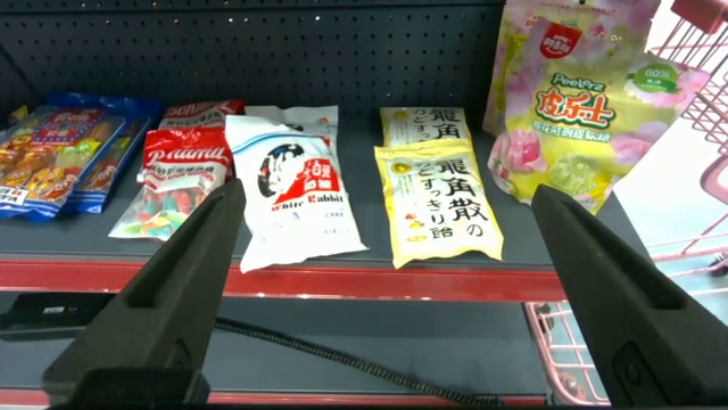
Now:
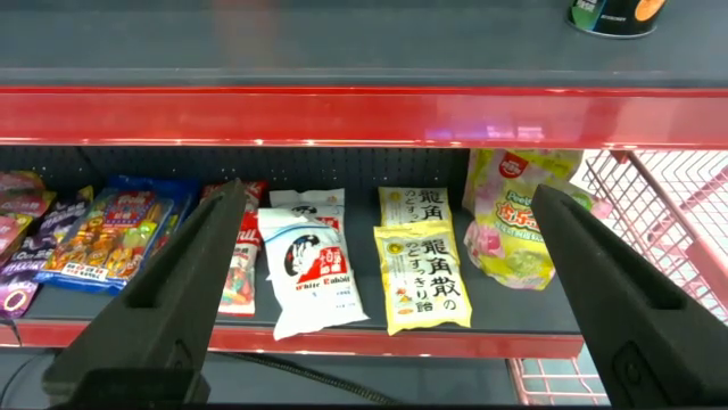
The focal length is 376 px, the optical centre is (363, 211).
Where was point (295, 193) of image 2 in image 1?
[277, 109]
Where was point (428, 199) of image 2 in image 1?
[441, 118]
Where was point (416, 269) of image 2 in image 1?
[430, 190]
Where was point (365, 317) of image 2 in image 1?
[363, 247]
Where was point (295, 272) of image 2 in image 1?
[271, 192]
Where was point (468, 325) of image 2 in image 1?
[498, 256]
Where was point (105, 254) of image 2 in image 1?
[27, 174]
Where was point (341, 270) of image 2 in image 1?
[332, 187]
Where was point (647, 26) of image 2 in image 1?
out of view
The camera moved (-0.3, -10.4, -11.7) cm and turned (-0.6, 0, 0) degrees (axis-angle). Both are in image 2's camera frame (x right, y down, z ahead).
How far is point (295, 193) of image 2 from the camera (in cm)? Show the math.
Same point in image 1: (277, 109)
Lens distortion: small
With the camera's turn undone = (277, 109) rotated by (0.6, 0, 0) degrees = (277, 105)
Shift in y = 105 - 193 = -88 px
Pixels from centre = 105 - 211 = -106 px
Depth = (focal length * move down - pixels from centre * move ahead) / shift = (376 * (-10.4) - (-106) * (-11.7)) / (-88) = (-3910.4 - 1240.2) / (-88) = -5150.6 / (-88) = 58.5 cm
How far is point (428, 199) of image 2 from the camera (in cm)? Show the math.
Same point in image 1: (441, 118)
Lens distortion: small
With the camera's turn undone = (441, 118) rotated by (0.6, 0, 0) degrees = (441, 114)
Shift in y = 114 - 199 = -85 px
Pixels from centre = 114 - 211 = -97 px
Depth = (focal length * move down - pixels from centre * move ahead) / shift = (376 * (-10.4) - (-97) * (-11.7)) / (-85) = (-3910.4 - 1134.9) / (-85) = -5045.3 / (-85) = 59.4 cm
